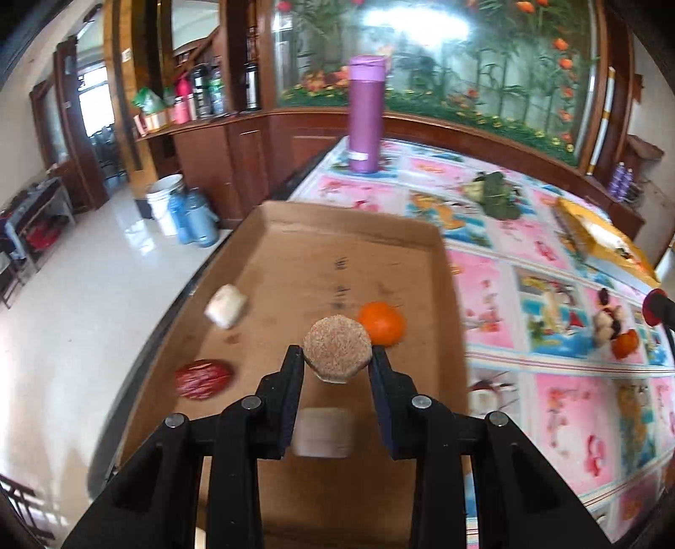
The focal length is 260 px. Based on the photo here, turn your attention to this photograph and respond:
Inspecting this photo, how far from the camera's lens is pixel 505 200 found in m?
0.345

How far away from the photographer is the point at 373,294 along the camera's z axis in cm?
23.7

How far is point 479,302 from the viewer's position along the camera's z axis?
0.236m

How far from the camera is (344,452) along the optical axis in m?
0.124

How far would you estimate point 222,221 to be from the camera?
1.558 metres

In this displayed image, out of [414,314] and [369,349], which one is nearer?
[369,349]

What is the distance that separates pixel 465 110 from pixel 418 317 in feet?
4.238

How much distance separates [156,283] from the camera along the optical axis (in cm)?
127.5

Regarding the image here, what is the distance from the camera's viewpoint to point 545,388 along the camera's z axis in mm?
164

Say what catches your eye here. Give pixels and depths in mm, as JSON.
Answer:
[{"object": "cardboard tray", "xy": [295, 262], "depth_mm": 264}, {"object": "red date", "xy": [203, 377], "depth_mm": 156}]

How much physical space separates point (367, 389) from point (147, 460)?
0.151 m

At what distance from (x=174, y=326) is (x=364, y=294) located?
0.165 metres

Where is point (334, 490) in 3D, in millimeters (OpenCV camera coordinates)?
(-1, 129, 124)

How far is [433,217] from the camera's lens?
1.110 ft

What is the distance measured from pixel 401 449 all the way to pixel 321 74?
1.449 meters

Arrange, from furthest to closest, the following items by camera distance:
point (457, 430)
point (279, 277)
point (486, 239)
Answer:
point (486, 239) > point (279, 277) > point (457, 430)

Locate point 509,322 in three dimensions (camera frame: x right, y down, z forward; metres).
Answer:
(0.174, 0.038, 0.217)

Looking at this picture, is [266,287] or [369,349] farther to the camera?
[266,287]
